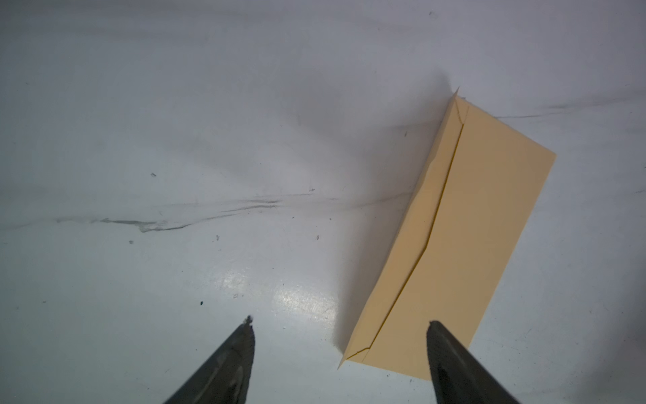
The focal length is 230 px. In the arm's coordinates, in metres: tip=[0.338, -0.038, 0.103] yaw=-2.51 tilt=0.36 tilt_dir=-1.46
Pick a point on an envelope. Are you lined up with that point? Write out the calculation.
Envelope: at (485, 171)
Going straight down, the gripper lands at: (307, 251)
Error right in the image ≈ 0.151 m
Error up in the image ≈ 0.058 m
Image right, in the arm's axes = (cos(yaw), sin(yaw)) = (cos(-2.51), sin(-2.51)) = (-0.807, -0.590)
Image up, in the arm's axes = (-sin(yaw), cos(yaw)) = (0.590, -0.807)
Move = error right × image right + error up × image up = 0.151 × (-0.807, -0.590) + 0.058 × (0.590, -0.807) = (-0.088, -0.136) m
Goal = tip + move = (0.338, -0.038) + (-0.088, -0.136) = (0.250, -0.174) m
Length of the move = √((-0.088)² + (-0.136)²) = 0.162 m
Lined up (within 0.02 m)? 0.162 ≥ 0.02, so no
